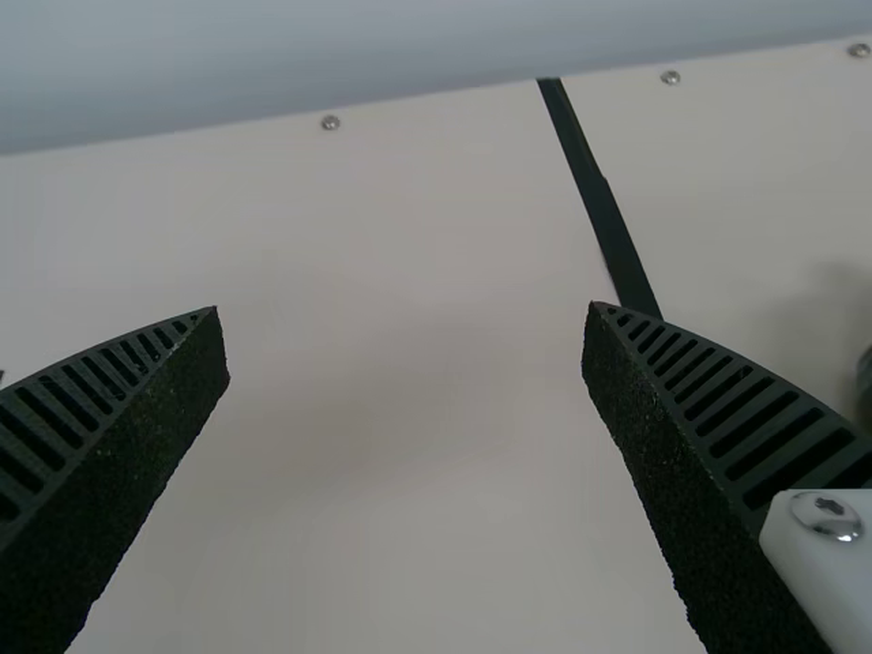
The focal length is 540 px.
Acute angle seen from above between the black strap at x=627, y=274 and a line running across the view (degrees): 82 degrees
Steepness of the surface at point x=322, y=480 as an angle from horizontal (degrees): 0 degrees
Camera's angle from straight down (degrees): 32 degrees
